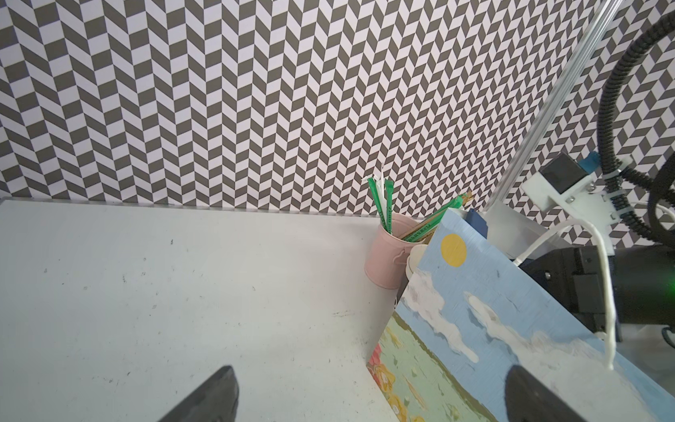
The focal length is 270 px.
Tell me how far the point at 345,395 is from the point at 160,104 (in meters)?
0.550

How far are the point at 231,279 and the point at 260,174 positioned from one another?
9.77 inches

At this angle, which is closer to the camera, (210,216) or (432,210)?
(210,216)

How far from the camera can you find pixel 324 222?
2.220 ft

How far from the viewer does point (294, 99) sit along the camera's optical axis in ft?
1.885

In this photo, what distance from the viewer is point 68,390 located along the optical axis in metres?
0.309

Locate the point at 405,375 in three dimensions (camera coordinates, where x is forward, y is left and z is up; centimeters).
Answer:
(32.1, -8.6, -19.4)

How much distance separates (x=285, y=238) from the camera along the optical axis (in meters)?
0.587

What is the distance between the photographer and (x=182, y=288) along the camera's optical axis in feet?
1.429

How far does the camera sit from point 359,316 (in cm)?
46.3

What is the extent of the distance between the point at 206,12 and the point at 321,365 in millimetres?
550

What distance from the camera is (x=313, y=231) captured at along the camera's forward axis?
0.632m

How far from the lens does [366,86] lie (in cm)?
59.9

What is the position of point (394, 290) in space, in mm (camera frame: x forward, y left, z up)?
(532, -119, -154)

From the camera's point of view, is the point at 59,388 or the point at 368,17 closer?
the point at 59,388

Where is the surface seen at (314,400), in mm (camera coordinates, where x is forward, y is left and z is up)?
(341, 29, -231)

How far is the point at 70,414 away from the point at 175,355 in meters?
0.093

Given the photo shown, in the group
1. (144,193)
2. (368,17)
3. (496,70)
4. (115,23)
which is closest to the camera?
(115,23)

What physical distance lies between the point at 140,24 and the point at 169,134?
16.0 cm

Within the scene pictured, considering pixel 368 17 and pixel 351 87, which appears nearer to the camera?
pixel 368 17

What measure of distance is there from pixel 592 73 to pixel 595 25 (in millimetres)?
108

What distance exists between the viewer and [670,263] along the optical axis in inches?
6.76

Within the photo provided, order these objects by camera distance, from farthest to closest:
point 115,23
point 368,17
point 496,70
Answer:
point 496,70 → point 368,17 → point 115,23
